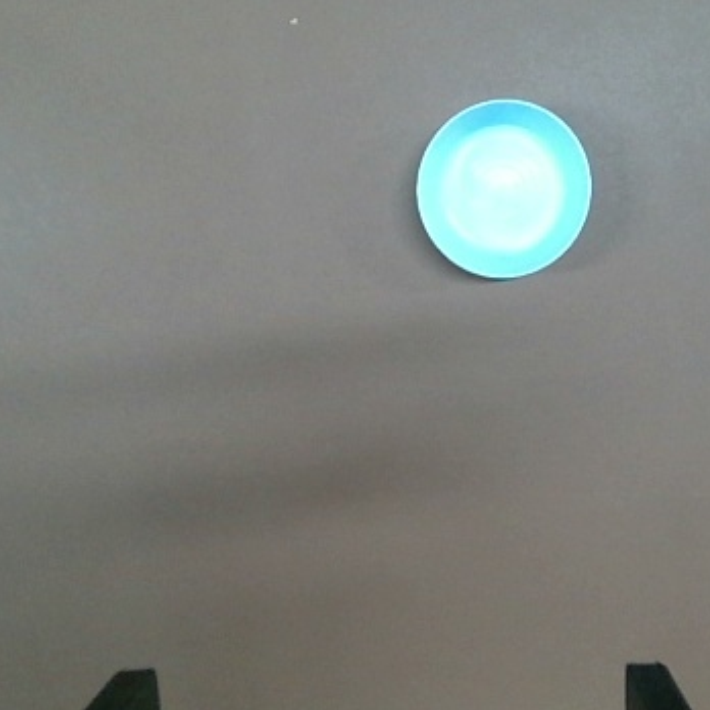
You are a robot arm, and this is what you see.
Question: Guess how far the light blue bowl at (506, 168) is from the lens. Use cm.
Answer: 57.3

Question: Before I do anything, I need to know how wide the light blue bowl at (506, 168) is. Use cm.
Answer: 12.4

